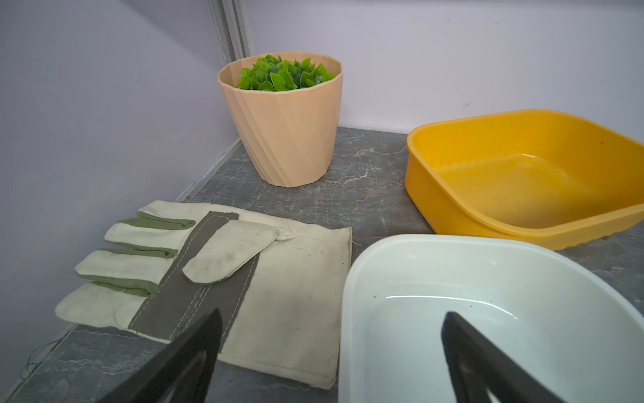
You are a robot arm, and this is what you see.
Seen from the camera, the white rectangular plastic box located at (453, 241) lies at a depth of 16.6 cm.
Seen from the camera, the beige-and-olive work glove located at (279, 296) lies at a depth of 19.6 cm.
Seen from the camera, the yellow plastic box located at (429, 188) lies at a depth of 22.9 cm.
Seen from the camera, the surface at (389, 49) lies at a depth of 35.6 cm.
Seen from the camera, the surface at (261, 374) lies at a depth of 16.2 cm.
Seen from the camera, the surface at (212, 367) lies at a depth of 9.0 cm.
